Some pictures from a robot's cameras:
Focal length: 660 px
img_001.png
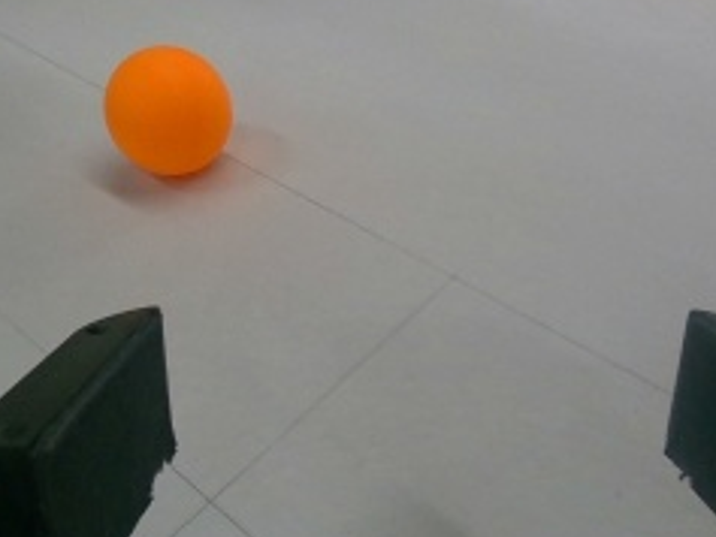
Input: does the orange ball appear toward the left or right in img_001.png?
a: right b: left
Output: b
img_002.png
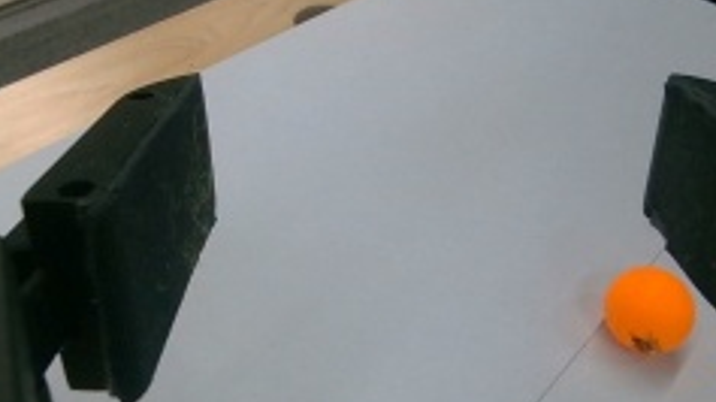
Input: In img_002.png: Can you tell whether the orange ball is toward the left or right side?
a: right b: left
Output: a
